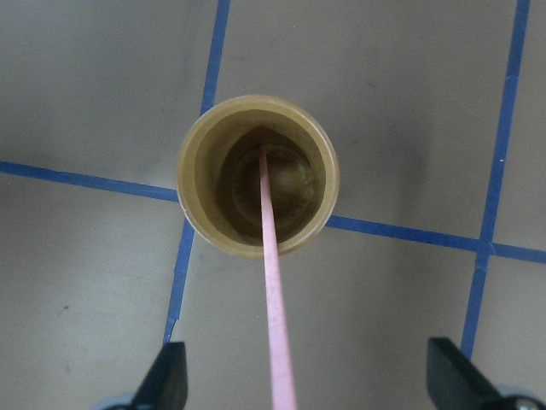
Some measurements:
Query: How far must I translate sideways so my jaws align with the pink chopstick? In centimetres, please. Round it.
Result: 1 centimeter left
